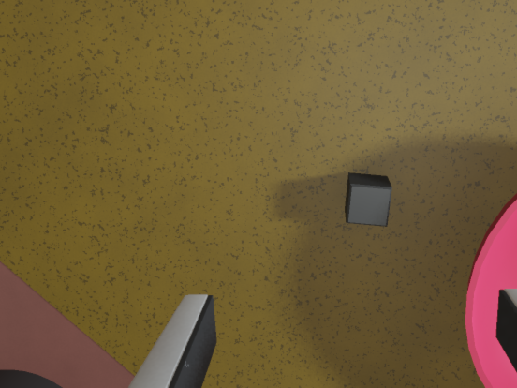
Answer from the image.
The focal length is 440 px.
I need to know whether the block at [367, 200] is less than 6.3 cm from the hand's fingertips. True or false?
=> false
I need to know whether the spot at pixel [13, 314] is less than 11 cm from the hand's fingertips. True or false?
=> false
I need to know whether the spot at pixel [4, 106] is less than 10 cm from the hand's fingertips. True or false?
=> false
